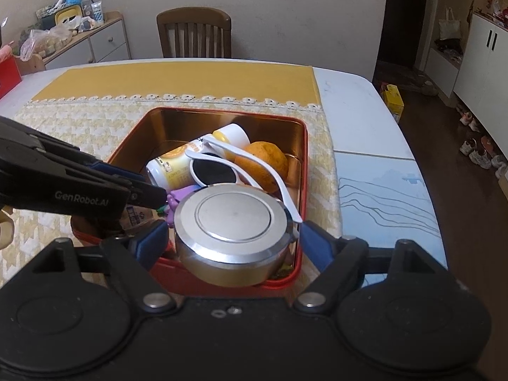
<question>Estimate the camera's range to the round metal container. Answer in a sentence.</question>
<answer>The round metal container is at a depth of 146 millimeters.</answer>
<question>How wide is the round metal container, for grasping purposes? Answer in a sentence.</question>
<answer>The span of the round metal container from edge to edge is 68 millimeters.</answer>
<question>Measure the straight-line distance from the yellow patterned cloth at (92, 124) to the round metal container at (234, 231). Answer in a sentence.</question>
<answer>Going straight from the yellow patterned cloth at (92, 124) to the round metal container at (234, 231) covers 367 millimeters.</answer>
